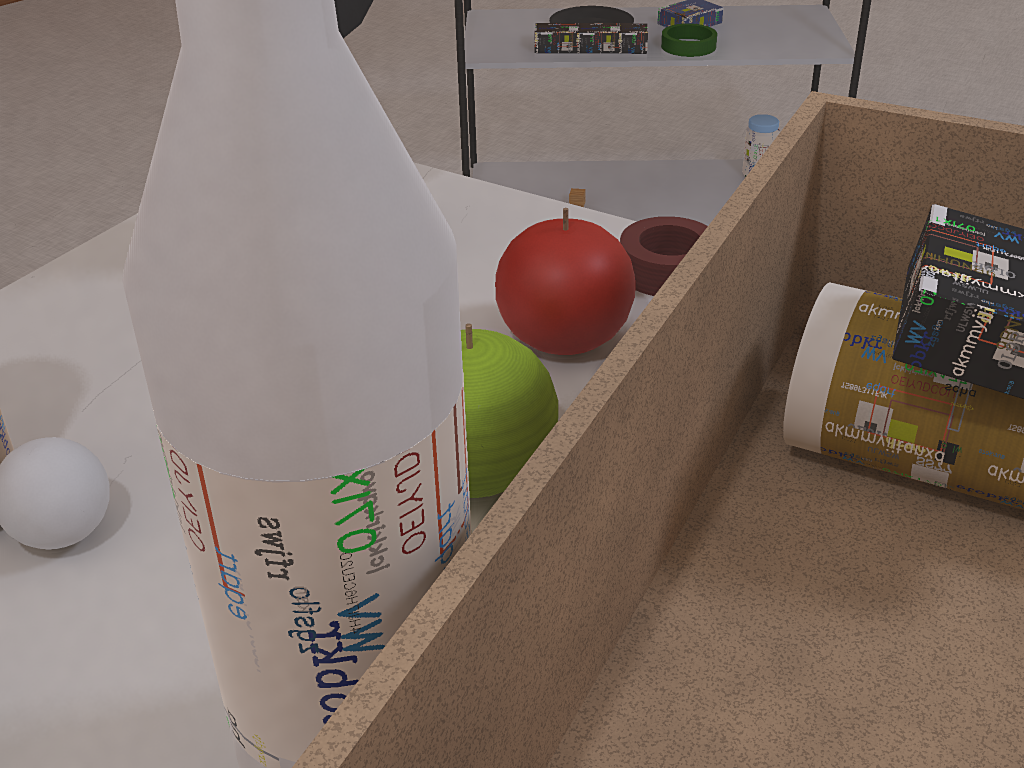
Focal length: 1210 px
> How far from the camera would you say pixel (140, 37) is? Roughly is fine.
It's roughly 304 cm from the lens.
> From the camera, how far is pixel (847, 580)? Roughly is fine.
It's 45 cm away.
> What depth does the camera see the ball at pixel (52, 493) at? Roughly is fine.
44 cm.
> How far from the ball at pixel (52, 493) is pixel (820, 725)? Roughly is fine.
I get 28 cm.
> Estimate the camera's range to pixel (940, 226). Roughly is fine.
Looks like 44 cm.
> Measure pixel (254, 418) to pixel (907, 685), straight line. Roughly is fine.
It comes to 26 cm.
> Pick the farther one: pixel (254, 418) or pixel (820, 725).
Pixel (820, 725) is further away.
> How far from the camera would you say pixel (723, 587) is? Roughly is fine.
Looks like 44 cm.
